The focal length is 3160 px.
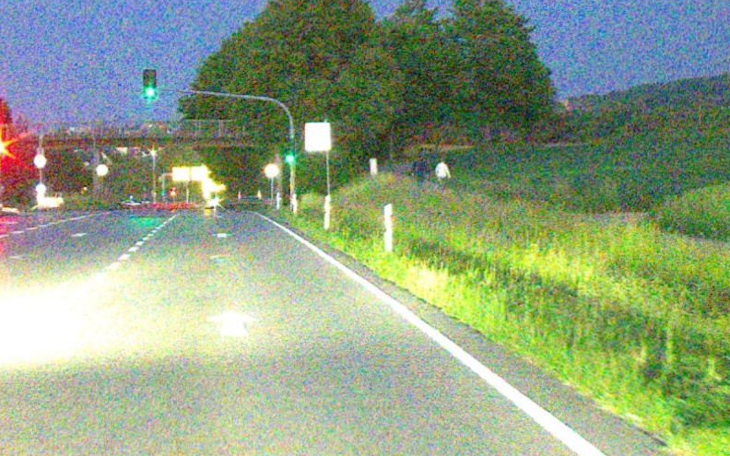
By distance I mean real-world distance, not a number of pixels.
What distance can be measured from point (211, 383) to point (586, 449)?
5053 mm

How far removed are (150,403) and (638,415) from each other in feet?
9.91

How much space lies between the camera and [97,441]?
17277 millimetres

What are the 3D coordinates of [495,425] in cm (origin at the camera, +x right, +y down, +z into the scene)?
(75, 113, 1829)

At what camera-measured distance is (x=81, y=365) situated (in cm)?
2353

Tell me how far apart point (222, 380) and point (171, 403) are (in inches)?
99.0

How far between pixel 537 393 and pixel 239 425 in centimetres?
329

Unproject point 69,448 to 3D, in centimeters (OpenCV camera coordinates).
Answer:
(-157, 116, 1674)

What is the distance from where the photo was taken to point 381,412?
1941 centimetres

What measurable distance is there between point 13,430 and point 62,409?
5.15 feet

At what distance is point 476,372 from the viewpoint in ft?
75.9

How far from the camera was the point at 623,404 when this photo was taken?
2007 cm

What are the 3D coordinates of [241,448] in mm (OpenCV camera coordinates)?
(-659, 1169, 16895)

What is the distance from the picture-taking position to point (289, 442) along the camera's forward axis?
56.4 ft

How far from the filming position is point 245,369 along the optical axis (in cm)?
2326

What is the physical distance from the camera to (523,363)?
79.3 ft

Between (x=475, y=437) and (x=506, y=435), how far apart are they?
246 mm

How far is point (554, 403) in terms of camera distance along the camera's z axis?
19.9m
